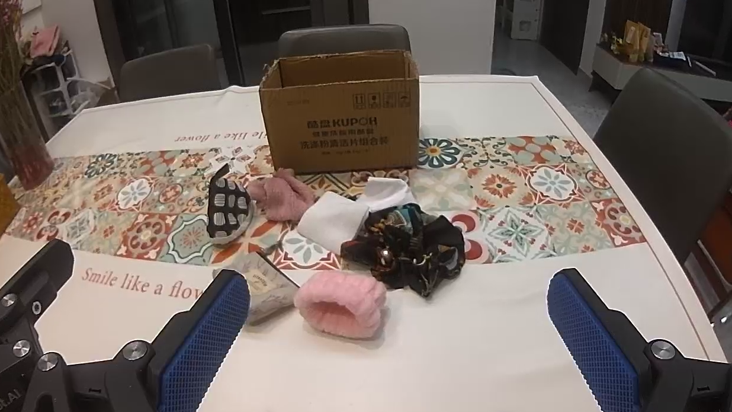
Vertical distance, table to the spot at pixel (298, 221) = 0.0 cm.
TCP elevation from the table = 24.4 cm.
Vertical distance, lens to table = 35.0 cm.
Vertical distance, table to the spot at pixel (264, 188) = 4.4 cm.
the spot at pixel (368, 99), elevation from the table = 12.6 cm.
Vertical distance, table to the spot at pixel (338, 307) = 3.4 cm.
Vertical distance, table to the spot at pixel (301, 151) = 4.8 cm.
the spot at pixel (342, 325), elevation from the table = 2.1 cm.
